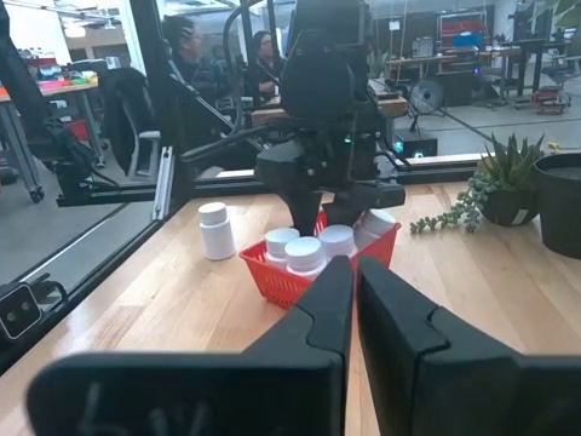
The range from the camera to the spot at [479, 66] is 382.4cm.
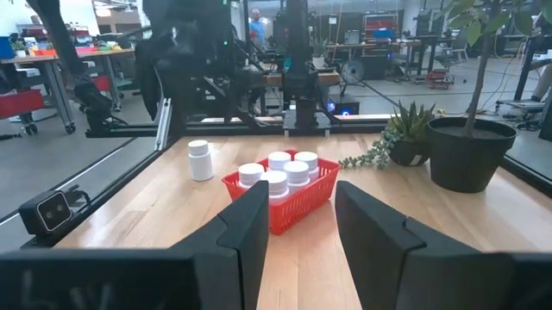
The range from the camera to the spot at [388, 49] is 393.2cm.
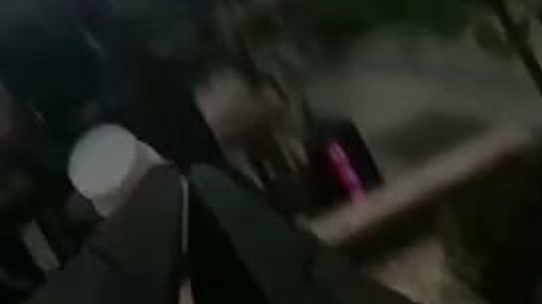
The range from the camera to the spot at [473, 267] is 62.9cm.
